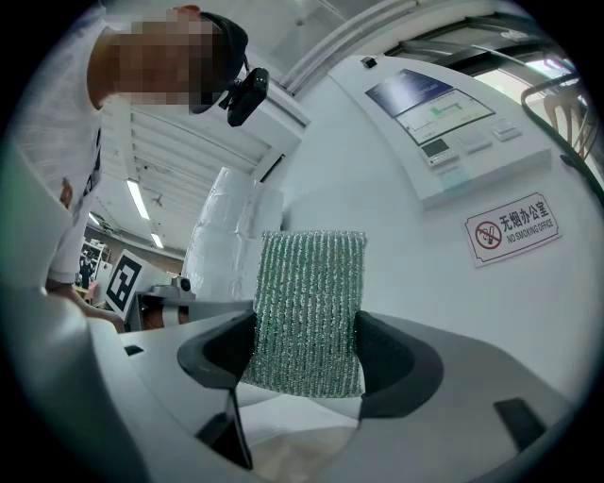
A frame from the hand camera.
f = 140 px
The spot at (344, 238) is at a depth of 9.4 centimeters.
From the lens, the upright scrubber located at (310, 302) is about 8.1 centimeters away.
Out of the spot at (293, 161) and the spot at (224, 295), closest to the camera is the spot at (224, 295).
